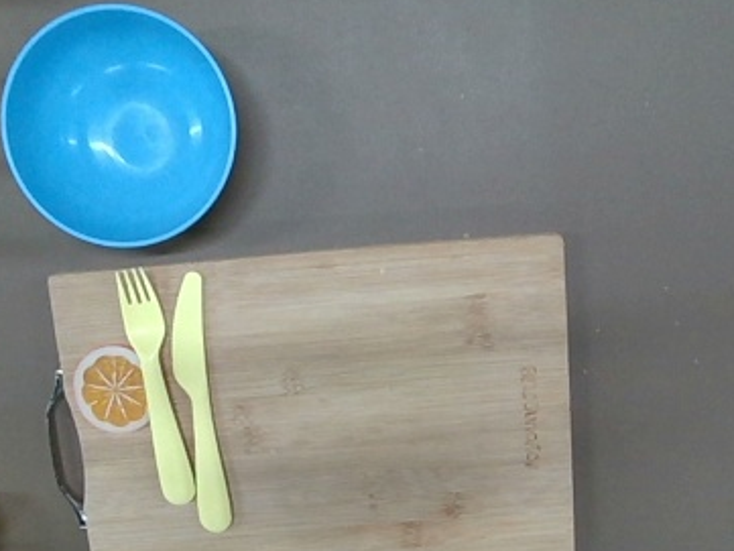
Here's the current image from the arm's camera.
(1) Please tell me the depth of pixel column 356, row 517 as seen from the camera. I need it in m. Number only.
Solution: 0.518
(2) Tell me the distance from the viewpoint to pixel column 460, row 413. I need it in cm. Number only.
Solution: 50.9
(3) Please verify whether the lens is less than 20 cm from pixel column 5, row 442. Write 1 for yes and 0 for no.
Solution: 0
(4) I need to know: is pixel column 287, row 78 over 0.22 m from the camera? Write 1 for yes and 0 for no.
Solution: 1
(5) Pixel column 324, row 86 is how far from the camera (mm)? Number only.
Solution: 503
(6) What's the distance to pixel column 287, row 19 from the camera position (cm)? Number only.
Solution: 50.0
